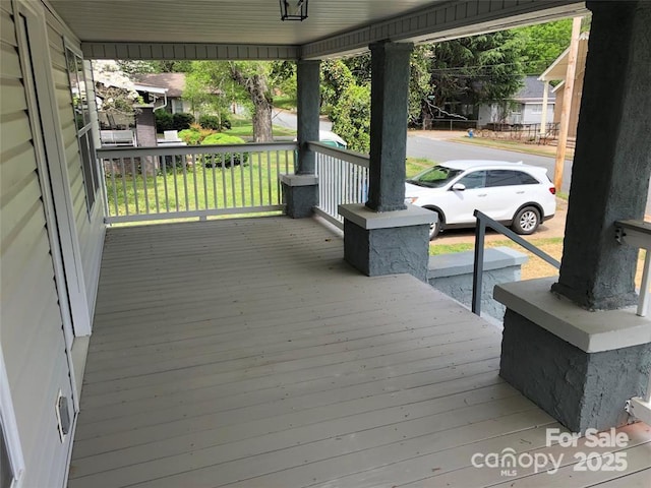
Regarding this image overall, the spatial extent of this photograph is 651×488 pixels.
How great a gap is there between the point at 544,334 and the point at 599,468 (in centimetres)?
59

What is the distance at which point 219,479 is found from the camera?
6.78ft

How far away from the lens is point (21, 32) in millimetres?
2420

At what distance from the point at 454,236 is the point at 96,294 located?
20.8 ft

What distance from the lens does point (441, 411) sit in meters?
2.51

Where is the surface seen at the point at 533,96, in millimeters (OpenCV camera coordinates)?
(11077, -7881, 27031)

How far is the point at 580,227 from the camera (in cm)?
235

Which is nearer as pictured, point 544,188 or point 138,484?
point 138,484

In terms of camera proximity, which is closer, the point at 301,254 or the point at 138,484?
the point at 138,484

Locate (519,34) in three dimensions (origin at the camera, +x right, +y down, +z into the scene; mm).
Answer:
(8523, -9239, 22328)

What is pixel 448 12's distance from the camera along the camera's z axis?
3.29 m

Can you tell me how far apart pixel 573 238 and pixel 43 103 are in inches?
114

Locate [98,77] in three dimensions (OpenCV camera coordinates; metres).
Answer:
(-6.95, -5.08, 15.52)

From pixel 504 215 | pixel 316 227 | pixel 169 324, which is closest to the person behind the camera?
pixel 169 324

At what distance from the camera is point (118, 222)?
611cm

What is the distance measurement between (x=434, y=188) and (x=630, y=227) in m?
6.01

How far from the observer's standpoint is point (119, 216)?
6121 millimetres

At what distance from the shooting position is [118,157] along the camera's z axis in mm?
5902

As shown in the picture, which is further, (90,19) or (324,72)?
(324,72)

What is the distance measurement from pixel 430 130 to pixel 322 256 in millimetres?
23711

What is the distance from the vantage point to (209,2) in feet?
10.9

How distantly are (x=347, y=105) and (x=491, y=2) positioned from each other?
32.1ft

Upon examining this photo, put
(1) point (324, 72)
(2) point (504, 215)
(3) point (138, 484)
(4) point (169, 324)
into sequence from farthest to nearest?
(1) point (324, 72), (2) point (504, 215), (4) point (169, 324), (3) point (138, 484)
